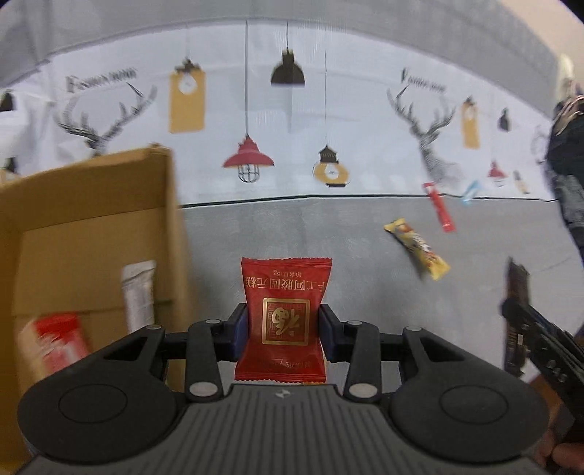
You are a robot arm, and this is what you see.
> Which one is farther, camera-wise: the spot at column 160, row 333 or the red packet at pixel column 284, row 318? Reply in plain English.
The red packet at pixel column 284, row 318 is the more distant one.
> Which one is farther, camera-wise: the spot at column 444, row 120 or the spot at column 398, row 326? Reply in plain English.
The spot at column 444, row 120 is the more distant one.
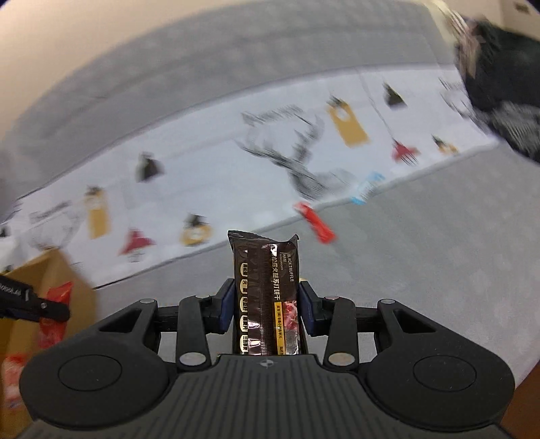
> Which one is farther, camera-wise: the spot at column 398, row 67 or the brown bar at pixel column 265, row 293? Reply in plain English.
The spot at column 398, row 67 is the more distant one.
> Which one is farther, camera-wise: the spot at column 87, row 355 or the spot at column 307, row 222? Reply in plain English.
The spot at column 307, row 222 is the more distant one.
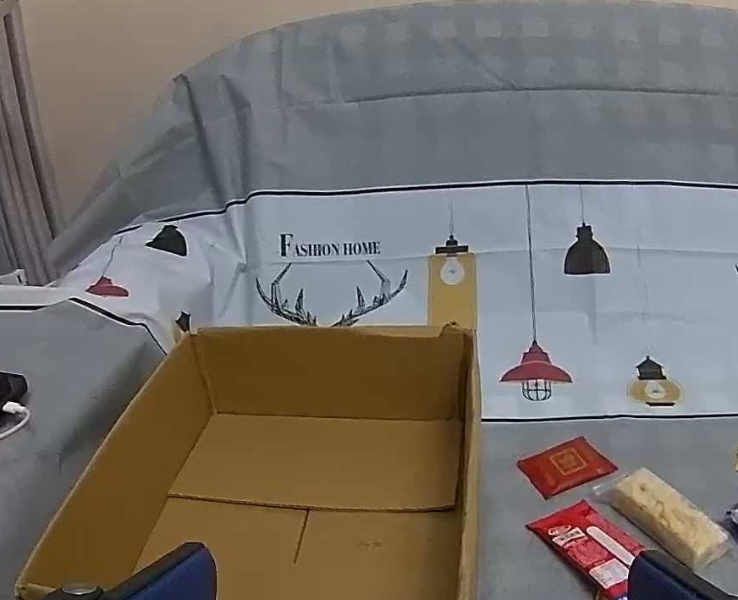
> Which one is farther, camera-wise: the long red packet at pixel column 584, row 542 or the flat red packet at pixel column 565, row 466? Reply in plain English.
The flat red packet is the more distant one.
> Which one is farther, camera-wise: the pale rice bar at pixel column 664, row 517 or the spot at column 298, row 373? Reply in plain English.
The spot at column 298, row 373 is the more distant one.
